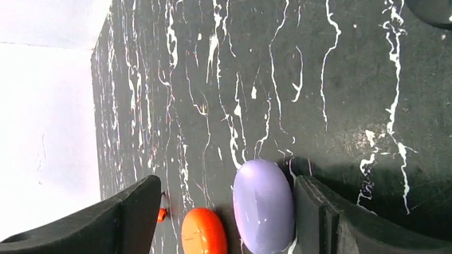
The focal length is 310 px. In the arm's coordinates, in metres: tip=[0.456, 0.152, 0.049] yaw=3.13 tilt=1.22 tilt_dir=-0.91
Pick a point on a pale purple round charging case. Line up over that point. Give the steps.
Pale purple round charging case: pixel (262, 194)
Spot straight below the gripper: (249, 179)
Error right in the image: about 0.009 m
Error up in the image: about -0.006 m
Image right, in the arm's axes = (cos(yaw), sin(yaw)) = (cos(3.13), sin(3.13)) = (-1.000, 0.012)
Image up, in the arm's axes = (-sin(yaw), cos(yaw)) = (-0.012, -1.000)
Move = error right * image right + error up * image up = 0.009 * (-1.000, 0.012) + (-0.006) * (-0.012, -1.000) = (-0.009, 0.006) m
Goal = tip + move = (0.456, 0.152) + (-0.009, 0.006) = (0.447, 0.158) m
Distance to move = sqrt((-0.009)^2 + 0.006^2) = 0.011 m
Already lined up (within 0.02 m)? 0.011 < 0.02, so yes
